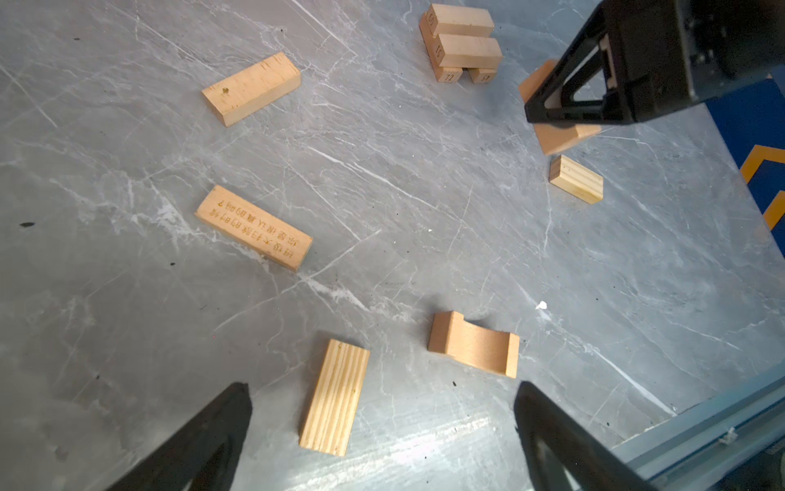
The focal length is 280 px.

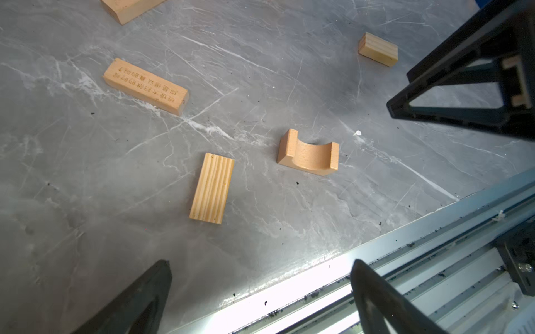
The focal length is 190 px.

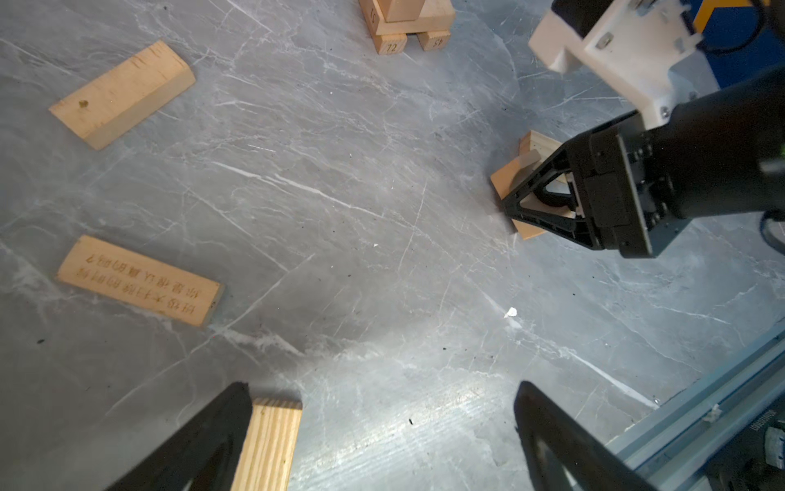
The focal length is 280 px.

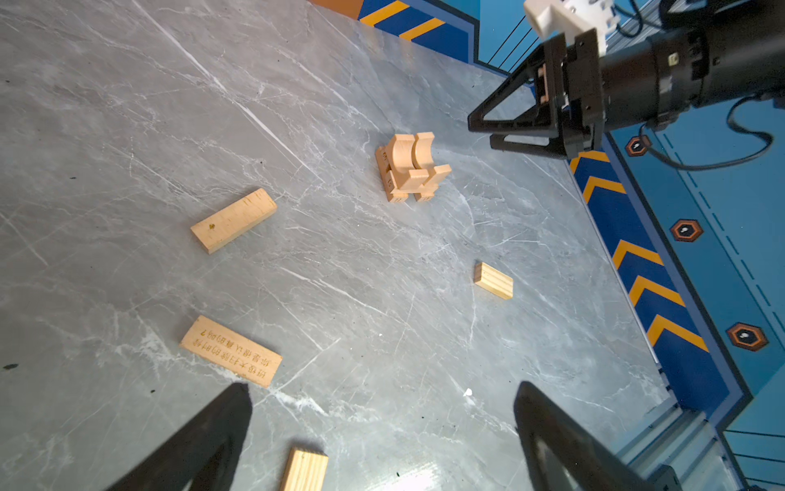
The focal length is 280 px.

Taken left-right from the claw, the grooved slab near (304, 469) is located 6.1 cm left.
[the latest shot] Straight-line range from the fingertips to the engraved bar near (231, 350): 18.3 cm.
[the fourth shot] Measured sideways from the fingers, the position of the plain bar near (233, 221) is 13.9 cm left.
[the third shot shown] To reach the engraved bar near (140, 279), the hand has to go left.
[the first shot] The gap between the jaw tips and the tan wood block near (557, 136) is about 22.1 cm.
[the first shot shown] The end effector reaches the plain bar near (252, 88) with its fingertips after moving 10.1 cm left, 9.0 cm up and 18.6 cm forward.
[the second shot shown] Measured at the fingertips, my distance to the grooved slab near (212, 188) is 9.9 cm.
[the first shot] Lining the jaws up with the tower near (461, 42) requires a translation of 8.5 cm right and 13.1 cm up.
